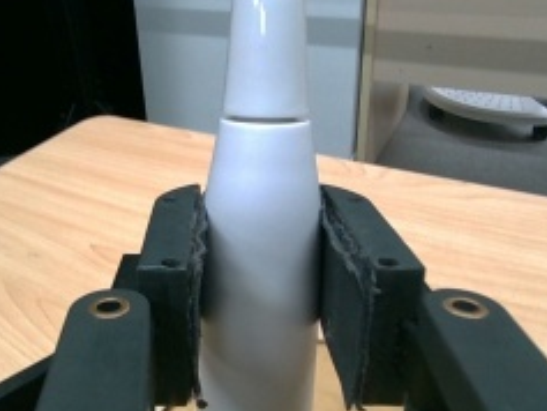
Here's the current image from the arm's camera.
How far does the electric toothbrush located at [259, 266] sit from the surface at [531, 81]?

1.305 m

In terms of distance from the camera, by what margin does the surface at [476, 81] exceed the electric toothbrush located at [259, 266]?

1.170 m

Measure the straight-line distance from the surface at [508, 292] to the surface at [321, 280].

0.229 m

